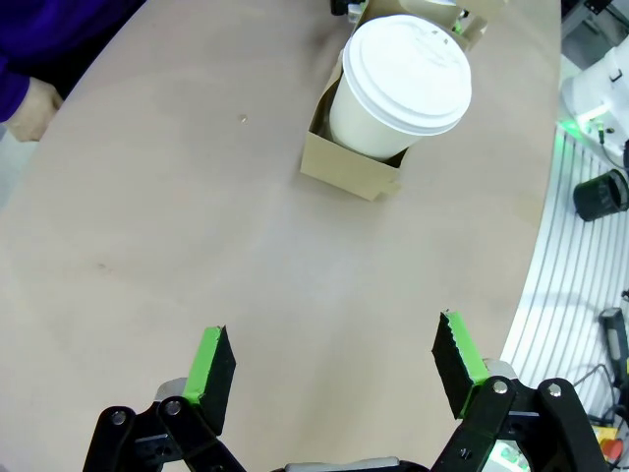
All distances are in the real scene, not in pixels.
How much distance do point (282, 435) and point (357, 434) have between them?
75 millimetres

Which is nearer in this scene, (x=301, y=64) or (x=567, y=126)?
(x=301, y=64)

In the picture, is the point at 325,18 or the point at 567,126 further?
the point at 567,126

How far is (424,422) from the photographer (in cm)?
33.3

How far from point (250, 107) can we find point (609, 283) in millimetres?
756

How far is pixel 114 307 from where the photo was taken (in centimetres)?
31.8

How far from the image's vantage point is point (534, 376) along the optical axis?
0.503 meters

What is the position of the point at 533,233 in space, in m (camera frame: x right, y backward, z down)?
(0.274, -0.389, -0.010)

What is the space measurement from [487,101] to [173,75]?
0.402 metres

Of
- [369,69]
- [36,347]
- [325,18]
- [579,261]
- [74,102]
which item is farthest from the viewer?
[579,261]

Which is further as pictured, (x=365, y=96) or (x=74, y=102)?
(x=74, y=102)

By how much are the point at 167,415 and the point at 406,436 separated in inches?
12.53

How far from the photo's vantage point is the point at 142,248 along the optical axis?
33.1 cm

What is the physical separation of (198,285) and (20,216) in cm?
24.5

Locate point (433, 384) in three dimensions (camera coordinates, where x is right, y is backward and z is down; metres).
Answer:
(0.126, -0.342, 0.152)

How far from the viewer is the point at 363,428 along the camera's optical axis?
0.325 metres

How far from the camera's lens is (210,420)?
0.098m

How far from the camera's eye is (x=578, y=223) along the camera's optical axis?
0.574m

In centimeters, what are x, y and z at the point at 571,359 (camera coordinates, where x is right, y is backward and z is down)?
(48.0, -51.8, 22.1)

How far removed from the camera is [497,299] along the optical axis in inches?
14.48

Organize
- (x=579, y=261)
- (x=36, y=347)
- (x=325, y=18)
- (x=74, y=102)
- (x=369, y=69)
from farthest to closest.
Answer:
(x=579, y=261), (x=325, y=18), (x=74, y=102), (x=36, y=347), (x=369, y=69)

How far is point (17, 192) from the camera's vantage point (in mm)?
322

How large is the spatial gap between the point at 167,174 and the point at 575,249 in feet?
2.290
